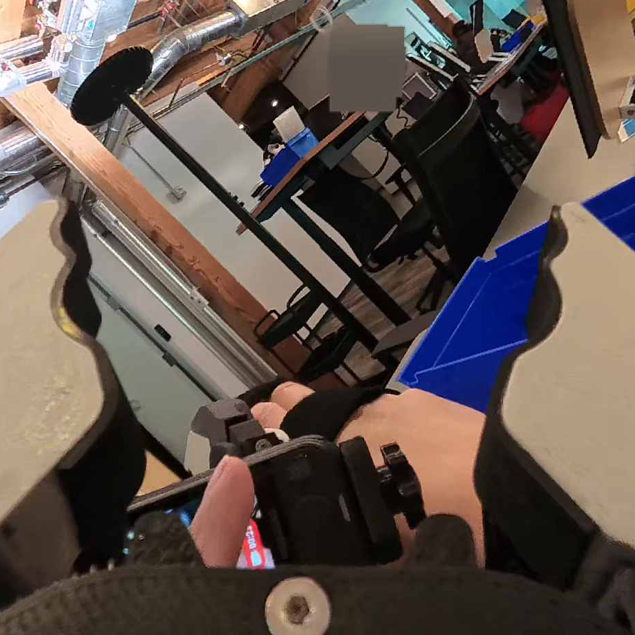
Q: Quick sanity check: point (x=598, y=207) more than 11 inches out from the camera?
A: yes
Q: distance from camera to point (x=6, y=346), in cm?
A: roughly 8.4 centimeters
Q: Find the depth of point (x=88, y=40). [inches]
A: roughly 119.5 inches
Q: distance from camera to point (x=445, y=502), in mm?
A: roughly 206 millimeters
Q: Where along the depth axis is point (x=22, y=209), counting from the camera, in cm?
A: roughly 412.0 centimeters
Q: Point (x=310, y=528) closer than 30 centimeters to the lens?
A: yes
